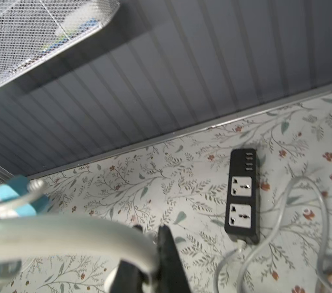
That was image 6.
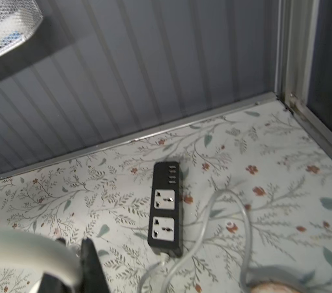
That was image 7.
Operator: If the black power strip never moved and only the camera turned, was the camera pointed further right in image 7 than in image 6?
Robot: yes
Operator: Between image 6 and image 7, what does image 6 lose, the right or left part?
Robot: right
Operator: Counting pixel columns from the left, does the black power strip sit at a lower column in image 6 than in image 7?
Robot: no
